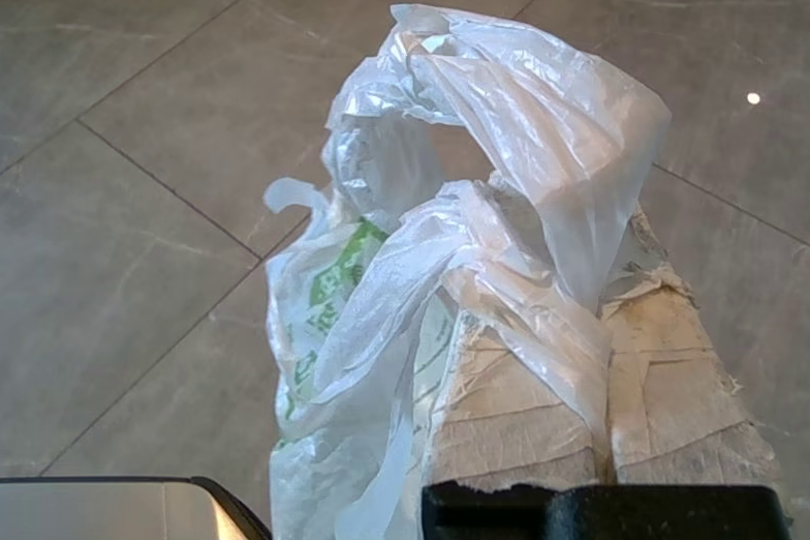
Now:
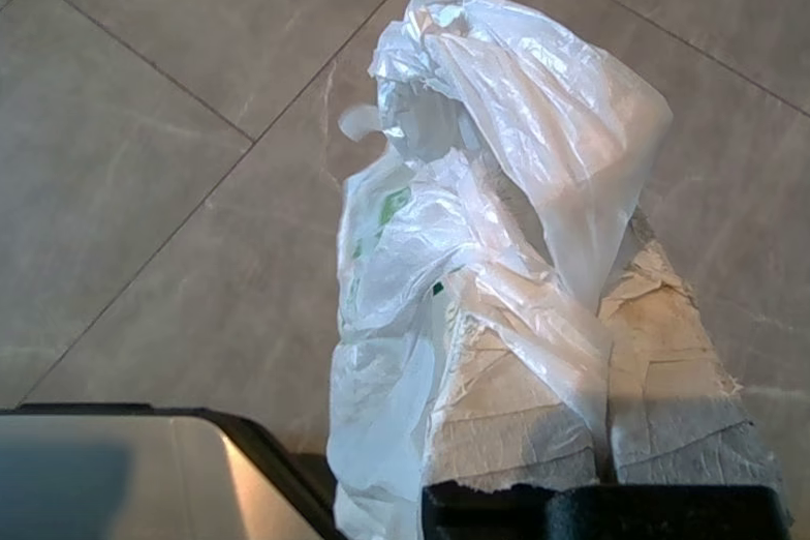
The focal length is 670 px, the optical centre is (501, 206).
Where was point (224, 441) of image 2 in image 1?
[214, 505]
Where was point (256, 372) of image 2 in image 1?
[244, 484]
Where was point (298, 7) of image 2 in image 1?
[311, 142]
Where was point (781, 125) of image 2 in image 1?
[758, 240]
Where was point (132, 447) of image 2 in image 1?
[121, 515]
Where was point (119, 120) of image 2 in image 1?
[135, 240]
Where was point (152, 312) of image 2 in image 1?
[144, 423]
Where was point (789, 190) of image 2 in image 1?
[772, 299]
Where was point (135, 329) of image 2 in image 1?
[125, 440]
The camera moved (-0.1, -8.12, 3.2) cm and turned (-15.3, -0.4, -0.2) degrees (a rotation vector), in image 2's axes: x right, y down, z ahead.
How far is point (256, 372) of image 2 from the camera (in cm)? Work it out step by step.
Same point in image 1: (244, 484)
Lens distortion: small
With the camera's turn undone = (244, 484) rotated by (15.3, 0.4, 0.2) degrees = (266, 290)
Disparity in y = 290 - 372 = -82 px
Pixels from centre = 290 - 206 = 84 px
Depth = (focal length · move down - pixels from centre · move ahead) / disparity = (670 · (-8.12) - 84 · 3.2) / (-82) = (-5440.4 - 268.8) / (-82) = -5709.2 / (-82) = 69.6 cm
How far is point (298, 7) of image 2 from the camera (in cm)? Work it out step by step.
Same point in image 1: (311, 142)
Lens distortion: small
With the camera's turn undone = (311, 142) rotated by (15.3, 0.4, 0.2) degrees = (305, -48)
Disparity in y = -48 - 7 = -55 px
Pixels from centre = -48 - 206 = -254 px
Depth = (focal length · move down - pixels from centre · move ahead) / disparity = (670 · (-8.12) - (-254) · 3.2) / (-55) = (-5440.4 - (-812.8)) / (-55) = -4627.6 / (-55) = 84.1 cm
